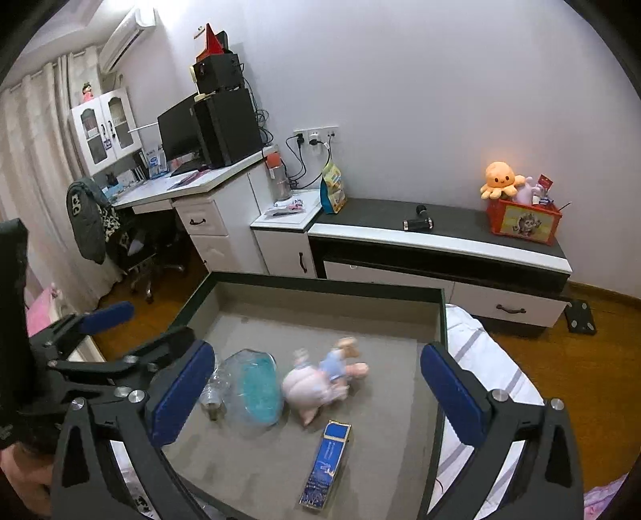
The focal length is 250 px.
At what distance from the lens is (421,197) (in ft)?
3.578

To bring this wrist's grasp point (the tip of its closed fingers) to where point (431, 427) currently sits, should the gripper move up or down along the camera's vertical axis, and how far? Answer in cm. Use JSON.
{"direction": "down", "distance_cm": 8.3}

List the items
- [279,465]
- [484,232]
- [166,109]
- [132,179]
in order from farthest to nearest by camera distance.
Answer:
[132,179], [166,109], [484,232], [279,465]

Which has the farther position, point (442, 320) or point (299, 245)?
point (299, 245)

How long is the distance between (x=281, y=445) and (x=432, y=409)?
0.134m

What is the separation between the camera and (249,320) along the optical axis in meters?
0.303

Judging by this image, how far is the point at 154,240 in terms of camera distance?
58.27 inches

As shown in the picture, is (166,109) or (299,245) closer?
(299,245)

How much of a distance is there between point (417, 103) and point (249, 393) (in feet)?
3.784

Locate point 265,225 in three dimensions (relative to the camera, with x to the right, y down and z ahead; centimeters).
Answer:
(-23.5, -22.5, 111.6)

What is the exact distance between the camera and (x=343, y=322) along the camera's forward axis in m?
0.272

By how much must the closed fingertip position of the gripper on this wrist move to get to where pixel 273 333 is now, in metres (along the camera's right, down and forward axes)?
(-0.051, 0.033, 0.152)

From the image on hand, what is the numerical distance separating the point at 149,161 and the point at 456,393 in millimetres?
2410

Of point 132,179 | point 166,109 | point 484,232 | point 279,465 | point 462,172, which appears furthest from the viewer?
point 132,179

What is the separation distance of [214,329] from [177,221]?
178.7cm

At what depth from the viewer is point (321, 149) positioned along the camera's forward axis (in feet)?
3.705

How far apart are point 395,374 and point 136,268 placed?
2.004 metres

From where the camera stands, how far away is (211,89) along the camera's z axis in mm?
820

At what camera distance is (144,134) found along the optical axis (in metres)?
1.536

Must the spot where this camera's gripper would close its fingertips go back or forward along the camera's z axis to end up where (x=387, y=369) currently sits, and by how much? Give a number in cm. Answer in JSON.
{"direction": "forward", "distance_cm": 9.2}

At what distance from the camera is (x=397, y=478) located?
13.9cm

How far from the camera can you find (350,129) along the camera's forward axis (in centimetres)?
101.8

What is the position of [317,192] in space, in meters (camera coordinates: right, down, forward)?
(0.005, -0.437, 1.266)

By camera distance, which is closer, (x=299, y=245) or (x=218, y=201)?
(x=218, y=201)

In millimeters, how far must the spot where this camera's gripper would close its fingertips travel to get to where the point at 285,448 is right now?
129

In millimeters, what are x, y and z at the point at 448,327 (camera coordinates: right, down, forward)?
(147, 59, 242)

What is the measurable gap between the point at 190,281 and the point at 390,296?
67.90 inches
